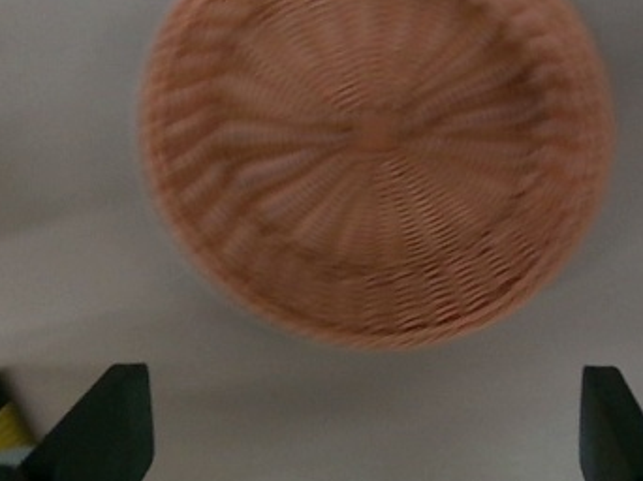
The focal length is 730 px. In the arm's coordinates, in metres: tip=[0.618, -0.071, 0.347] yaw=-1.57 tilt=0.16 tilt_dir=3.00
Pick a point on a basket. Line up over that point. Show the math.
Basket: pixel (376, 123)
Where the gripper would land: (414, 63)
Error right in the image ≈ -0.026 m
Error up in the image ≈ -0.041 m
Image right, in the arm's axes = (cos(yaw), sin(yaw)) = (cos(-1.57), sin(-1.57)) = (0.001, -1.000)
Image up, in the arm's axes = (-sin(yaw), cos(yaw)) = (1.000, 0.001)
Move = error right × image right + error up × image up = -0.026 × (0.001, -1.000) + (-0.041) × (1.000, 0.001) = (-0.041, 0.026) m
Target = tip + move = (0.618, -0.071) + (-0.041, 0.026) = (0.577, -0.045) m
Distance to move = √((-0.041)² + 0.026²) = 0.049 m
Already lined up (within 0.02 m)? 0.049 ≥ 0.02, so no
